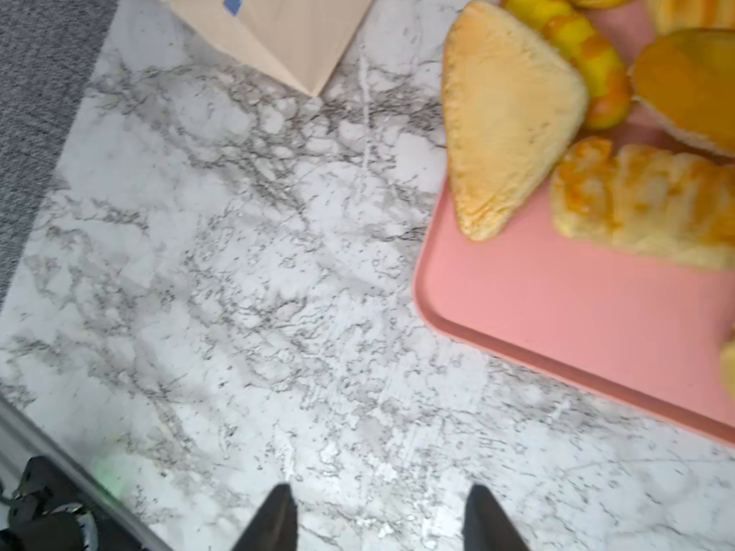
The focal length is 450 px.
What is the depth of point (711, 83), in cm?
24.6
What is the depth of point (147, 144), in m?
0.487
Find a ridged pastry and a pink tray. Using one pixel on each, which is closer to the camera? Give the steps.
Ridged pastry: at (650, 201), depth ~ 25.4 cm
Pink tray: at (619, 324), depth ~ 28.9 cm
Compare the depths: 25.4 < 28.9
Closer to the camera: ridged pastry
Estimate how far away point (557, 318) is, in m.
0.303
